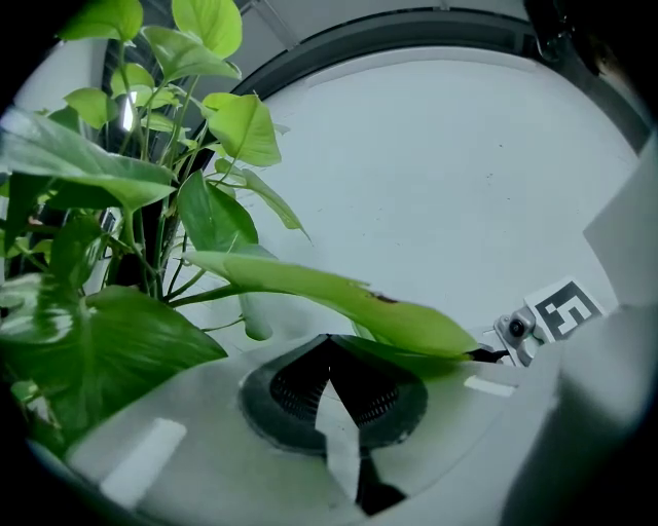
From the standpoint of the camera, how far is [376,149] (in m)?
0.383

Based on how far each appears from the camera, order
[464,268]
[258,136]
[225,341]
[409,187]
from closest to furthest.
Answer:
[258,136], [464,268], [409,187], [225,341]

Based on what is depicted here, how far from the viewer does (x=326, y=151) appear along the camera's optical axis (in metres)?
0.471

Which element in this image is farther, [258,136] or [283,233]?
[283,233]

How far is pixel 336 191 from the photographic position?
40.0 cm

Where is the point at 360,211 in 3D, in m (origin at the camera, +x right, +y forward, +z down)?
(0.074, 0.353, -0.119)

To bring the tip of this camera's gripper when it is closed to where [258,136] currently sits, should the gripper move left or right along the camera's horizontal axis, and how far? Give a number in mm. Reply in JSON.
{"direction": "left", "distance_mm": 95}

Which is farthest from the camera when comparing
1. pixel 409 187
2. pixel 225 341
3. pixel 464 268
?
pixel 225 341

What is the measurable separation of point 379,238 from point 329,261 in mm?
122

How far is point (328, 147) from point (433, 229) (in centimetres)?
44.5

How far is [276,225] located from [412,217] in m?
0.387

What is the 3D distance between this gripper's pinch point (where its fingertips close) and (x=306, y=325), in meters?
0.250

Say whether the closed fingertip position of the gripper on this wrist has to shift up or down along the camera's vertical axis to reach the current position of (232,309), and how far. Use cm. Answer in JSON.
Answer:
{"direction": "down", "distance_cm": 11.1}

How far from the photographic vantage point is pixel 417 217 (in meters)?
0.291

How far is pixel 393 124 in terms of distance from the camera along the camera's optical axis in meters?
0.384

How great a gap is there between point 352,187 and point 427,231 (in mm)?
218

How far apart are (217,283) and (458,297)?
2.490ft

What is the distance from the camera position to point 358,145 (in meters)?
0.418

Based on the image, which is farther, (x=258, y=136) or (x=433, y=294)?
(x=433, y=294)

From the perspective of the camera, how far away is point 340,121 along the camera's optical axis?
0.496 metres

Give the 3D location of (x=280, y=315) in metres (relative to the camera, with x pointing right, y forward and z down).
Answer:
(-0.124, 0.373, 0.139)

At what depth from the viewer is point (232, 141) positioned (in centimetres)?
16.3

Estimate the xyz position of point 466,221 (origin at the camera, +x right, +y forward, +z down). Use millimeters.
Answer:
(273, 245, -80)

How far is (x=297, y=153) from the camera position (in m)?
0.544

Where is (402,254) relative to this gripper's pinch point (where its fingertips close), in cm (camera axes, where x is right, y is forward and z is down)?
(13.6, 17.8, -6.8)

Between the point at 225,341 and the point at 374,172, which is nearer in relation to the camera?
the point at 374,172

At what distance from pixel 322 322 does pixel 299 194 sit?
377 mm
